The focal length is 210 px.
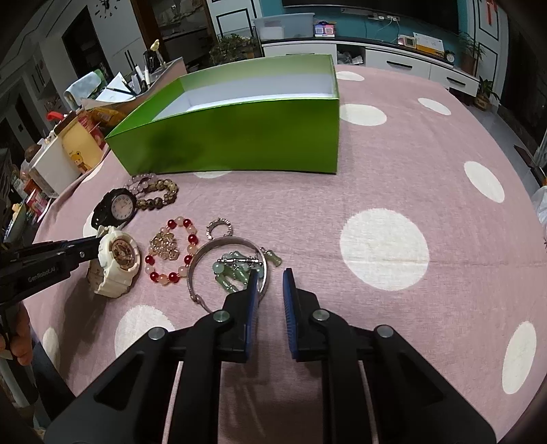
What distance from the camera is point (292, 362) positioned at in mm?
104

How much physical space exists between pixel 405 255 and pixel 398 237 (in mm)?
15

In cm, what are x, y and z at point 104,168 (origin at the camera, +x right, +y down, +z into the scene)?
(-31.7, -10.1, 30.0)

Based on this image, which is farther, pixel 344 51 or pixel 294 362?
pixel 344 51

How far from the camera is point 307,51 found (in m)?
1.257

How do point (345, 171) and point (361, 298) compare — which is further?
point (345, 171)

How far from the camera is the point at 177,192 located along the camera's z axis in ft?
0.682

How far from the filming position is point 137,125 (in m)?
0.243

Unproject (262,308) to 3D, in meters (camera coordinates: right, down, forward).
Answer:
(-0.005, 0.056, 0.128)

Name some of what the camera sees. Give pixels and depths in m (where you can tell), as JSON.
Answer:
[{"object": "green jade charm", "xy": [232, 273], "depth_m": 0.141}, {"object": "gold trinket", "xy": [166, 244], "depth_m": 0.167}, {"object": "silver bangle", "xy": [226, 241]}, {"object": "watch", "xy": [116, 260], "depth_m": 0.137}]

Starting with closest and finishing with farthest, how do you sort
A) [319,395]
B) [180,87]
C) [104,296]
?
1. [319,395]
2. [104,296]
3. [180,87]

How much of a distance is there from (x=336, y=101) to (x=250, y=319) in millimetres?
143

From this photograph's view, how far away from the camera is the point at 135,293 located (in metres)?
0.146

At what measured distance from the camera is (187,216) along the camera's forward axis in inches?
7.29

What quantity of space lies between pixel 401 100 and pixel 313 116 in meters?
0.266

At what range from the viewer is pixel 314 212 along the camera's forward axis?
0.164 m

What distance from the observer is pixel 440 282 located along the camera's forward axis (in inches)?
4.32

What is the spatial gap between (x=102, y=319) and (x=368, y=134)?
0.344 metres
